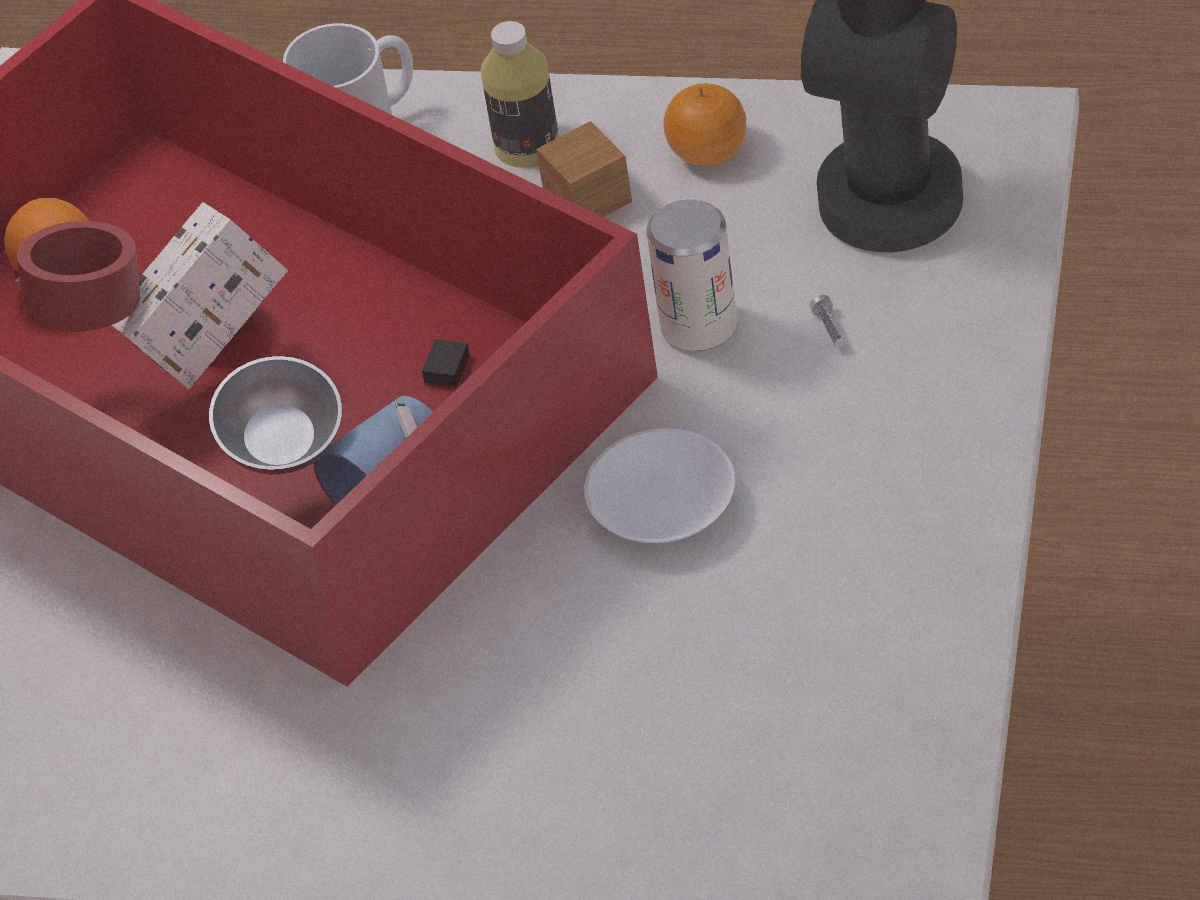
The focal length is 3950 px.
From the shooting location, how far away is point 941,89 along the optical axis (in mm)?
3307

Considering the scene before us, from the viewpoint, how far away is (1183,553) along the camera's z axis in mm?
4083

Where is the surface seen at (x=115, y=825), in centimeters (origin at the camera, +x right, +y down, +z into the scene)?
(-37.6, 29.1, 306.1)

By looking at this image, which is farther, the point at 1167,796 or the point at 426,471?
the point at 1167,796

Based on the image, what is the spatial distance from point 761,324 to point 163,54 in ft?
1.940

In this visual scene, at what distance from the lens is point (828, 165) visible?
134.58 inches

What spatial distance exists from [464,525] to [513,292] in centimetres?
27.2

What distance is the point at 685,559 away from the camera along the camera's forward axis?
3.180 m

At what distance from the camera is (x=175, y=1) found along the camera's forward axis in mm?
4851

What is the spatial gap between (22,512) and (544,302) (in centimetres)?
47.1

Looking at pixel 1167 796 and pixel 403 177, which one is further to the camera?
pixel 1167 796

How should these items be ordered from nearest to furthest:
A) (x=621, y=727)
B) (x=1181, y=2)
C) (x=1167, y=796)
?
(x=621, y=727) → (x=1167, y=796) → (x=1181, y=2)

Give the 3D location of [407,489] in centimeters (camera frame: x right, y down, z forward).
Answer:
(-15.0, 3.1, 307.8)

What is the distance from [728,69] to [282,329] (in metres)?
1.370

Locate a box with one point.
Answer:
(199,294)

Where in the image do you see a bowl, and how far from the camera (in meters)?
(275, 415), 3.227 meters

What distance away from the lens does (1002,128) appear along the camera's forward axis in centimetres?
347.6

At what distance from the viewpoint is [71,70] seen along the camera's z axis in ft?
11.414

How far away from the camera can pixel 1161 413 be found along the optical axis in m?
4.216
